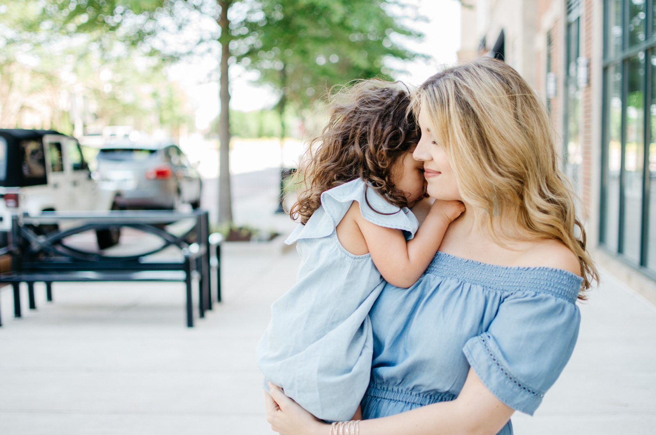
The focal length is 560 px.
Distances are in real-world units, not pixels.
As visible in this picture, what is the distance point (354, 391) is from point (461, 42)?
91.6ft

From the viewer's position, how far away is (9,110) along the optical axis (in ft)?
85.2

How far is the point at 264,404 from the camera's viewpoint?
12.2 ft

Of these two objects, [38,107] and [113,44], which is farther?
[38,107]

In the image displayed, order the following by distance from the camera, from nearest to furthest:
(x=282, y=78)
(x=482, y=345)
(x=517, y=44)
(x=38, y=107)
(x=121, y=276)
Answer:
(x=482, y=345) < (x=121, y=276) < (x=517, y=44) < (x=282, y=78) < (x=38, y=107)

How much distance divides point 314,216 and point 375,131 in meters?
0.31

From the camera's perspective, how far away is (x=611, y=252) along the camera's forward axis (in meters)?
7.26

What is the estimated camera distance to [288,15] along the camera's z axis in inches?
378

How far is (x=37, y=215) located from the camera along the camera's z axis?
226 inches

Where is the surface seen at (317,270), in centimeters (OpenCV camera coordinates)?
(-3, 15, 156)

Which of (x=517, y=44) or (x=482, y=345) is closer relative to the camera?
(x=482, y=345)

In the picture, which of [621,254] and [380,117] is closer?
[380,117]

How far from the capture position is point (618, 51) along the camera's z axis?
687 cm

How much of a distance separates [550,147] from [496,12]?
649 inches

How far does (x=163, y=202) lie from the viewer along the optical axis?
11945 mm

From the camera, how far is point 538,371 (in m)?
1.25

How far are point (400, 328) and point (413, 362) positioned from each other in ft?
0.36

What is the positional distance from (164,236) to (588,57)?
20.3ft

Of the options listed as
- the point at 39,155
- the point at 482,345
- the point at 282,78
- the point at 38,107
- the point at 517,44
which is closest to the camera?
the point at 482,345

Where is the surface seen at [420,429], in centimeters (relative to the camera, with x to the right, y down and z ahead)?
(22, 51, 135)

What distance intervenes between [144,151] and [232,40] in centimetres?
358

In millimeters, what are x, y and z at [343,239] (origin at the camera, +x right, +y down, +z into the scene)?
(43, 63, 1583)

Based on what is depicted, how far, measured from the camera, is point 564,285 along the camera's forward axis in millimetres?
1301
